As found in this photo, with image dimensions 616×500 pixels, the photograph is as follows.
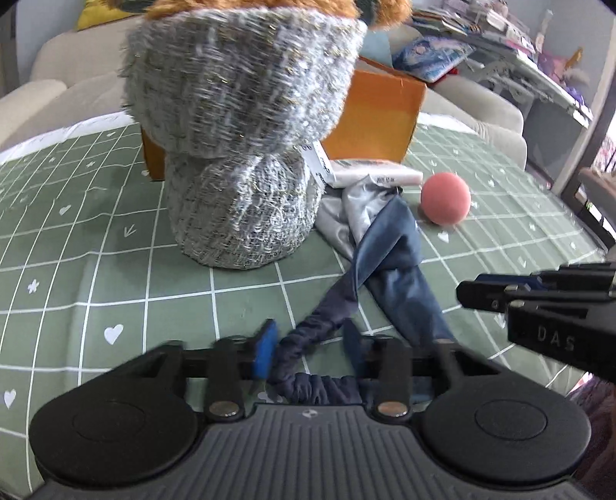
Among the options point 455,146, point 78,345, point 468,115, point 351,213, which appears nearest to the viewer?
point 78,345

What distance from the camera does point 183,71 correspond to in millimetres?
87

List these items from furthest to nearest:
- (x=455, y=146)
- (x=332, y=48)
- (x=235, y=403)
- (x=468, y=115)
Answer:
(x=468, y=115) → (x=455, y=146) → (x=332, y=48) → (x=235, y=403)

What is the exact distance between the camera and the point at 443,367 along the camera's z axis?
0.08 m

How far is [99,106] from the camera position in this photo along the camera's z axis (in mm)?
439

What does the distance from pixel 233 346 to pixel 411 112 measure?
11.93 inches

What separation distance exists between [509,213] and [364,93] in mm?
255

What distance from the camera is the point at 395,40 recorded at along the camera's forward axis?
102.1cm

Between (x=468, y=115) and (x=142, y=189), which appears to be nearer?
(x=142, y=189)

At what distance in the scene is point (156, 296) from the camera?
0.570 feet

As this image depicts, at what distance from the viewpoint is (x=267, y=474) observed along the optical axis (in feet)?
0.13

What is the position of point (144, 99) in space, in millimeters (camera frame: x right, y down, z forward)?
(-76, -72, 101)

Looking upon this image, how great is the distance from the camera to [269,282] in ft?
0.64

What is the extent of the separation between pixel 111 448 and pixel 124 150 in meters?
0.38

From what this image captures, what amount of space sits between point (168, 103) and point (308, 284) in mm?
144

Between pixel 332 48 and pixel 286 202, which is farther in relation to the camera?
pixel 286 202

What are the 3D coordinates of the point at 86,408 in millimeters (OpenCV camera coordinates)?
(-53, 36, 45)

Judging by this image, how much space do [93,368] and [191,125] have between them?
152 mm

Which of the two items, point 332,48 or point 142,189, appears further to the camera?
point 142,189

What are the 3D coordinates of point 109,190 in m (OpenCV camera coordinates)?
(-0.210, -0.070, 0.242)

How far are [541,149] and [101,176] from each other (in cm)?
255.0

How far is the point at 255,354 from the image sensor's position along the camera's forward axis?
94mm

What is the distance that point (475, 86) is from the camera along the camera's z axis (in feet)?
2.78
